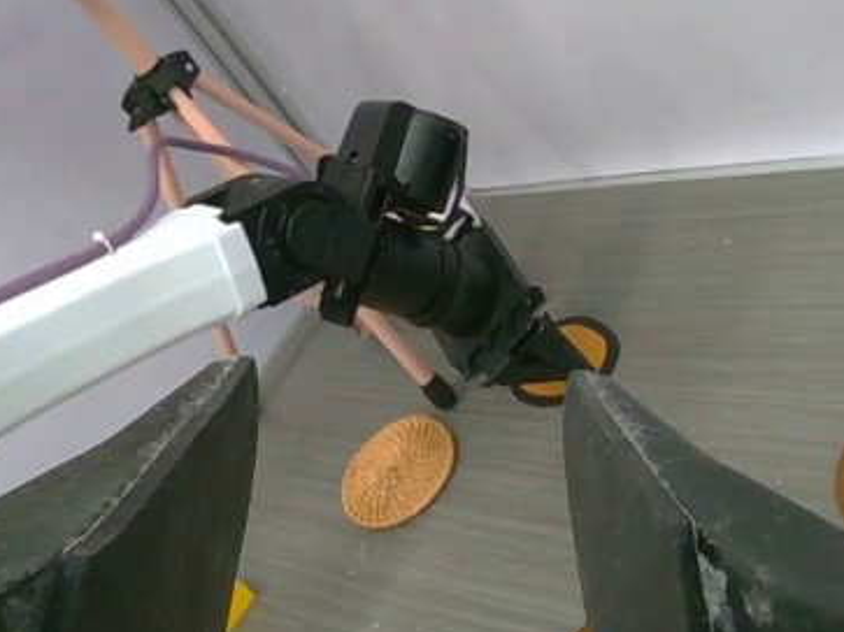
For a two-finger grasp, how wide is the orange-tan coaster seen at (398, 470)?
Roughly 10 cm.
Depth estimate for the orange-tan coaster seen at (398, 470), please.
Roughly 75 cm.
